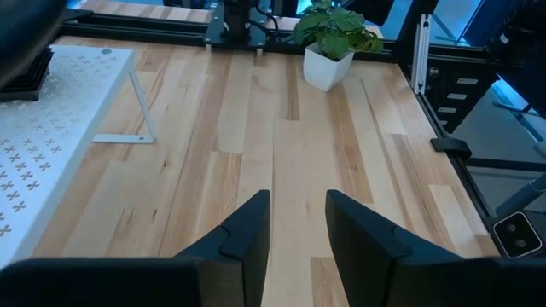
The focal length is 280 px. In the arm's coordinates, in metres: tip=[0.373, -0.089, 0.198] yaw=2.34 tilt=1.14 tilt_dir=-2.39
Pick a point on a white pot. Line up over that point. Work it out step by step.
White pot: pixel (325, 72)
Spot straight below the gripper: below the picture
Error right in the picture ~ 0.084 m
Error up in the picture ~ 0.388 m
Picture right, in the arm's axes = (cos(yaw), sin(yaw)) = (cos(2.34), sin(2.34)) = (-0.696, 0.718)
Picture up, in the arm's axes = (-sin(yaw), cos(yaw)) = (-0.718, -0.696)
Move = error right * picture right + error up * picture up = 0.084 * (-0.696, 0.718) + 0.388 * (-0.718, -0.696) = (-0.337, -0.210) m
Target = tip + move = (0.373, -0.089) + (-0.337, -0.210) = (0.036, -0.299) m
Length of the move = sqrt((-0.337)**2 + (-0.210)**2) = 0.397 m
Lined up before the move (within 0.02 m)? 0.397 >= 0.02, so no
